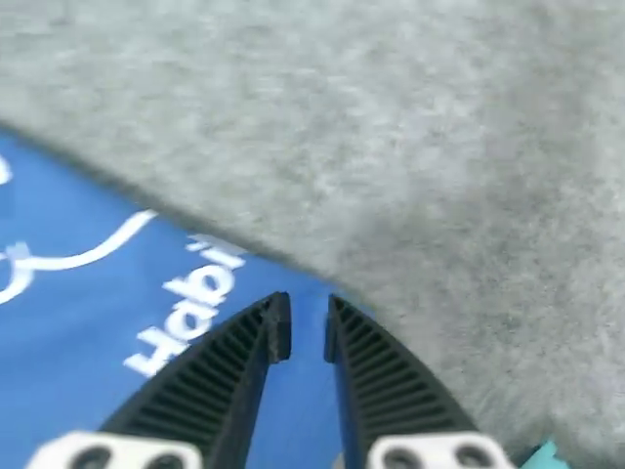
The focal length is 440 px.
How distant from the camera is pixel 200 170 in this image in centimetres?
16.5

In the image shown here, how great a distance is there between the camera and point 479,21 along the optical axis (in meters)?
0.171

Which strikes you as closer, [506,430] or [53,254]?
[53,254]

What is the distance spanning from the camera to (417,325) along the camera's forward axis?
0.193 m

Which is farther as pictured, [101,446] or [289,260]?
[289,260]

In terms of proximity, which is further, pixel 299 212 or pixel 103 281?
pixel 299 212

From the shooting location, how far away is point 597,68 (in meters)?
0.182

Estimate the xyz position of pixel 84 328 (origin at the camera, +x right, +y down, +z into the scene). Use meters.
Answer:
(-0.084, 0.033, 0.156)

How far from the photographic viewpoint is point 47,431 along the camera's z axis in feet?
0.534

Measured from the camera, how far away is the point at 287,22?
0.159m

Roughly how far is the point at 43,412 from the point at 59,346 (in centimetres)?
2.8

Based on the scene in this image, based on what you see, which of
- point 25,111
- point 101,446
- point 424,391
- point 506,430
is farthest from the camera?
point 506,430

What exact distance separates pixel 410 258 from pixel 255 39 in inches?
4.11

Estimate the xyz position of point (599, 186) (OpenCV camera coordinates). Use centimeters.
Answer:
(12.0, -2.1, 19.2)

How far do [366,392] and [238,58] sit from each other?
0.124 m

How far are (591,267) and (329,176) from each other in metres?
0.127

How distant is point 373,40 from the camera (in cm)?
16.6

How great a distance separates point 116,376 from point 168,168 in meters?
0.078

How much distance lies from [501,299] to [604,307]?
0.174 ft

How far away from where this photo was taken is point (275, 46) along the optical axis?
6.31 inches

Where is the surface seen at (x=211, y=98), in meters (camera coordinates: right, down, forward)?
(-0.040, -0.050, 0.160)

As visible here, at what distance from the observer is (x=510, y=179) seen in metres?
0.185

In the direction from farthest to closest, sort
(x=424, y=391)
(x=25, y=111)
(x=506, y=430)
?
(x=506, y=430), (x=25, y=111), (x=424, y=391)
